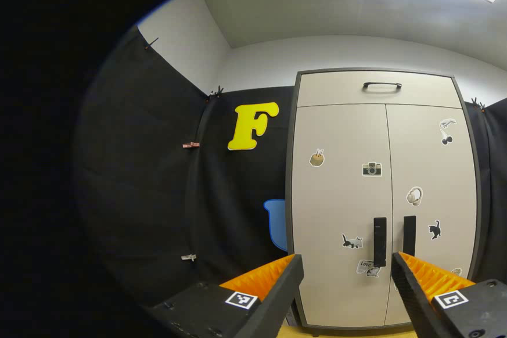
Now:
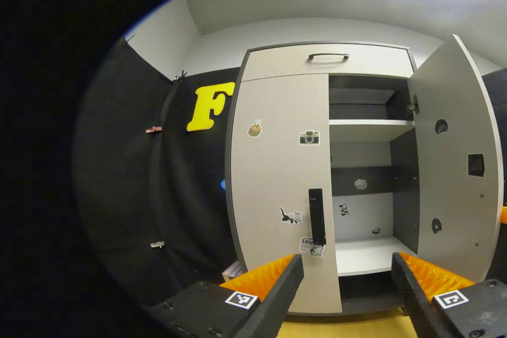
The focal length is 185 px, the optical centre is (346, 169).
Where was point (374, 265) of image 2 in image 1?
hidden
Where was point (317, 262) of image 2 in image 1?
[371, 281]
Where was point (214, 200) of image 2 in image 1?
[254, 218]
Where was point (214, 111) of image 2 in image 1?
[257, 132]
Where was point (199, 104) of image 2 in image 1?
[240, 123]
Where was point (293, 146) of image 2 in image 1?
[356, 176]
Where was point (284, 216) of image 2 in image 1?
[345, 242]
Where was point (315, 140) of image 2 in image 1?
[378, 171]
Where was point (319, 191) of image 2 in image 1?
[383, 219]
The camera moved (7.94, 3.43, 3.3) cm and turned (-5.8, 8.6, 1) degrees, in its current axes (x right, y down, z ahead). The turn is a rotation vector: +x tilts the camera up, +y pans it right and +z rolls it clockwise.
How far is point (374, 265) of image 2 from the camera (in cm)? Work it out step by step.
Same point in image 1: hidden, so can't triangulate
Estimated depth ≈ 48.4 cm
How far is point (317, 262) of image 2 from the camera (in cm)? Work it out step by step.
Same point in image 1: (371, 281)
Lens distortion: too large to triangulate
Estimated depth ≈ 40.5 cm
